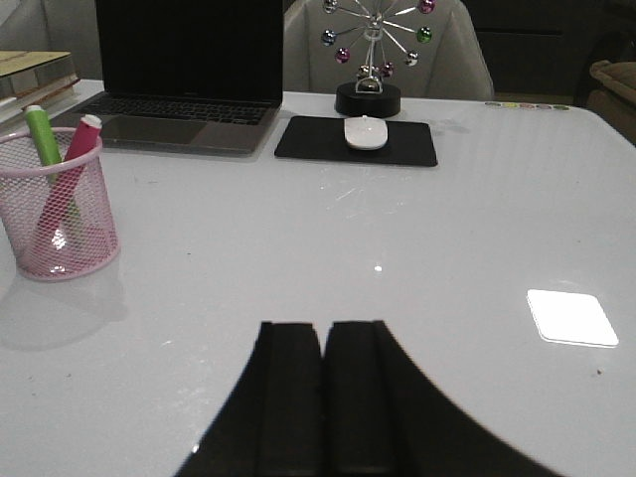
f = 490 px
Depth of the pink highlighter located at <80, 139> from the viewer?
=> About 37.2 centimetres.
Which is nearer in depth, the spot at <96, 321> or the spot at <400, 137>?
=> The spot at <96, 321>, it seems.
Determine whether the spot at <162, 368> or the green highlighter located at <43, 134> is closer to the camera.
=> The closer one is the spot at <162, 368>.
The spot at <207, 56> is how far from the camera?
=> Depth: 77.8 centimetres.
